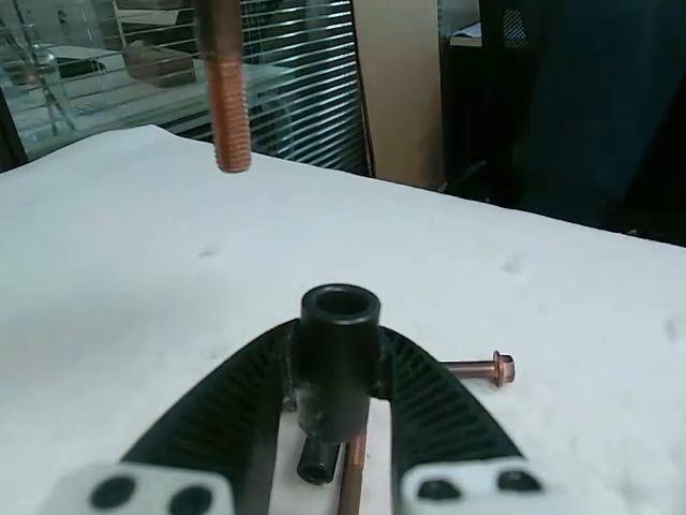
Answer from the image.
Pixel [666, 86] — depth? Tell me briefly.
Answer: About 326 mm.
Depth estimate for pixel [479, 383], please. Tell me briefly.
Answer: 255 mm.
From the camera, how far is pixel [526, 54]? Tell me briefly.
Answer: About 395 mm.
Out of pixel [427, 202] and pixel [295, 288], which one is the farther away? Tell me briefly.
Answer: Pixel [427, 202], by depth.
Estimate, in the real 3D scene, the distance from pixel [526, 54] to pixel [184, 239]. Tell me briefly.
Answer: My estimate is 313 mm.
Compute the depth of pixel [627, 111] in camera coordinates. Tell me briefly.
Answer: Close to 336 mm.
